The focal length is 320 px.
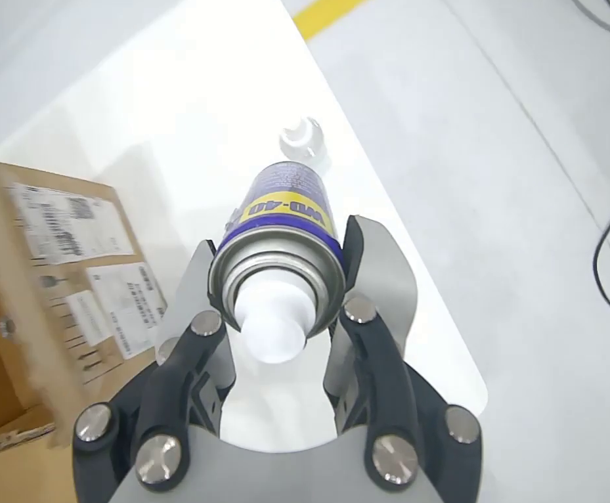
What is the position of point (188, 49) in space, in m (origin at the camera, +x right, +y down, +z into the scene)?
(-0.146, -0.248, 0.365)

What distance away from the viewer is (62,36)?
0.967 m

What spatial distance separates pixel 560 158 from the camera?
0.820 metres

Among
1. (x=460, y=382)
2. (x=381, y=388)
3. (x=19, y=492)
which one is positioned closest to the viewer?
(x=381, y=388)

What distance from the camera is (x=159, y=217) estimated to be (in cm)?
38.8

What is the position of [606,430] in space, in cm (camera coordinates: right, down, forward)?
(79.8, 47.6, 83.6)

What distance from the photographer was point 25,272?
22.7 centimetres

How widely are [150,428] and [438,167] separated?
36.51 inches

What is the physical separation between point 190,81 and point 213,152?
0.095 meters

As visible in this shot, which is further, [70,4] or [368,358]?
[70,4]

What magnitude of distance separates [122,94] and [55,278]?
0.257 meters

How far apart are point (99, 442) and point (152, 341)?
12.13 inches

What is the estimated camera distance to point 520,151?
83.2 centimetres

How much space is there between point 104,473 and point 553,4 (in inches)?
49.25

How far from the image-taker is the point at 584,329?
0.835 metres

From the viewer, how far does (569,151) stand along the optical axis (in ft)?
2.676

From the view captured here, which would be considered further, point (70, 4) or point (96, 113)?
point (70, 4)

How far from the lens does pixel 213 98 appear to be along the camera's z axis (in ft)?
1.197

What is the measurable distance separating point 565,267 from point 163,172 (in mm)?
983

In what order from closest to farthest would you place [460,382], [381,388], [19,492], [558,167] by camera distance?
[381,388] < [19,492] < [460,382] < [558,167]

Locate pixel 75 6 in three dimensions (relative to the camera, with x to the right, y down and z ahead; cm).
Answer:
(-80.4, -84.8, 96.2)

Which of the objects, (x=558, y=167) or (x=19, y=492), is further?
(x=558, y=167)

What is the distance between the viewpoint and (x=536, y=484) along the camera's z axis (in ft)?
2.854
